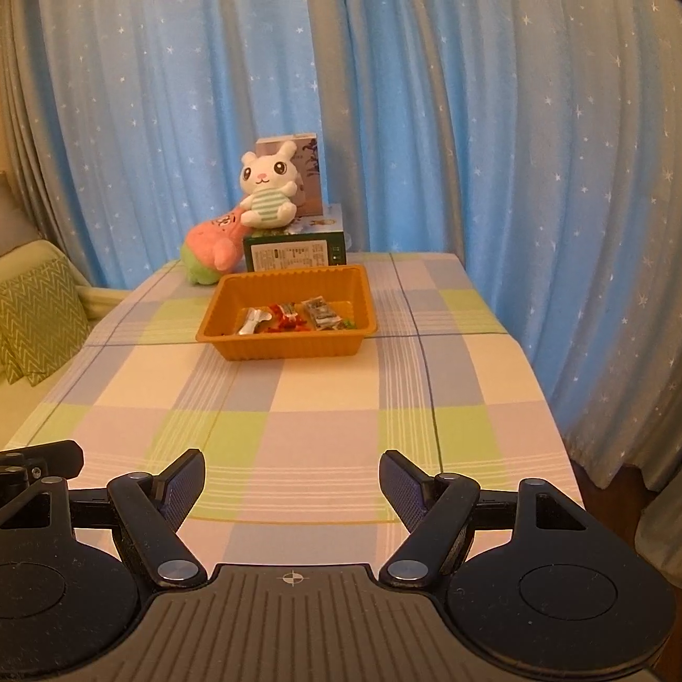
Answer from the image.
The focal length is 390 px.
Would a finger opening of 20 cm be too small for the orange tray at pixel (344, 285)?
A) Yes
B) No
A
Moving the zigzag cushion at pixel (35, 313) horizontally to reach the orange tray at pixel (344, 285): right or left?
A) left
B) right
B
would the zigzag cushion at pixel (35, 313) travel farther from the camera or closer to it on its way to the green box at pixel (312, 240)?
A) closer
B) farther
A
